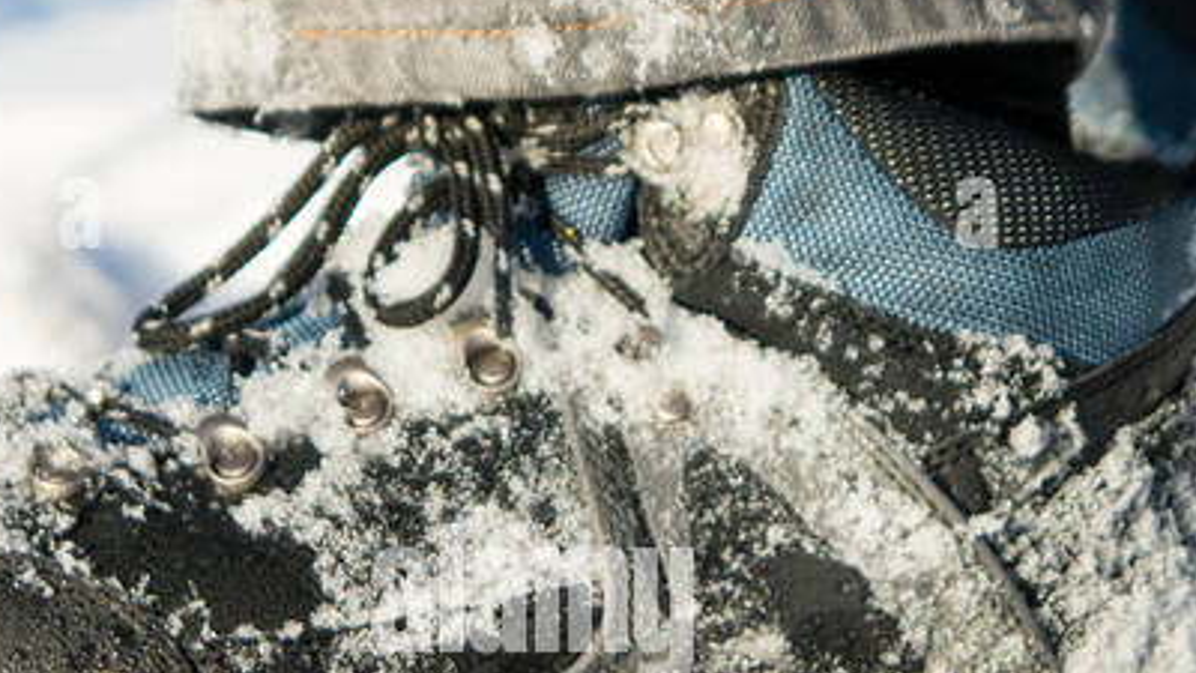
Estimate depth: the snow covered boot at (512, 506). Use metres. It's about 0.810 m away.
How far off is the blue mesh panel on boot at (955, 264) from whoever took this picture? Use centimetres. The camera is 81.3 cm from the blue mesh panel on boot at (955, 264).
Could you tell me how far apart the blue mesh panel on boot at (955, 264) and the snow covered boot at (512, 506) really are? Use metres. Roughly 0.089 m.
